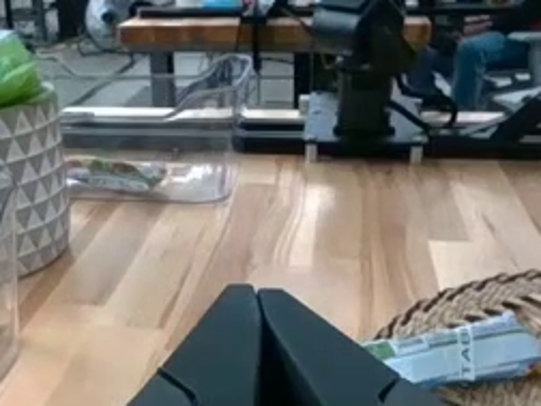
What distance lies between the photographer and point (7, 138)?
0.462 m

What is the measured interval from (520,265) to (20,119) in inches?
14.75

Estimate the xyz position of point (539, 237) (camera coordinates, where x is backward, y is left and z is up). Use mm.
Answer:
(-573, -211, -27)

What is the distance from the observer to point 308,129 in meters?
0.778

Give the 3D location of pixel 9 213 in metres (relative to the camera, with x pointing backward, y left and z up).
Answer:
(-0.479, 0.186, -0.008)

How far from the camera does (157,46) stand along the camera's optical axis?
186.0 cm

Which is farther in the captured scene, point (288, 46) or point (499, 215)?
point (288, 46)

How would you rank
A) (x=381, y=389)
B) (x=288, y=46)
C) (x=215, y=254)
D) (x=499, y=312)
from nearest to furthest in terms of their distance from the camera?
(x=381, y=389)
(x=499, y=312)
(x=215, y=254)
(x=288, y=46)

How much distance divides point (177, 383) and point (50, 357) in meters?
0.368

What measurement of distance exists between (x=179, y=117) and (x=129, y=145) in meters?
0.075

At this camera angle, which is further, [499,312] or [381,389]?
[499,312]

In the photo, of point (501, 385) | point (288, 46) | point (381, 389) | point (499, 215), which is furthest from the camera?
point (288, 46)

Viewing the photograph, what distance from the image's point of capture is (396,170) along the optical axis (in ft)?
2.368

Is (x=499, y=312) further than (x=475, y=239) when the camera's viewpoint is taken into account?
No

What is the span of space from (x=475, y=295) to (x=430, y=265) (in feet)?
0.194

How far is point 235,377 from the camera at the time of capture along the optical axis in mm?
74

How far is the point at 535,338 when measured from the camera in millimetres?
388

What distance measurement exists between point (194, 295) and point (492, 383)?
0.658 feet

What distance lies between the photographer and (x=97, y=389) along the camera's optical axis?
1.255ft

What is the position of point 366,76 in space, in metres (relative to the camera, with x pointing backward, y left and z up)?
(-0.738, -0.097, 0.132)

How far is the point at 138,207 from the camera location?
63.0 cm

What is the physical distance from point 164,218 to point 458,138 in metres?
0.333

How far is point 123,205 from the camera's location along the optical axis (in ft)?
2.083
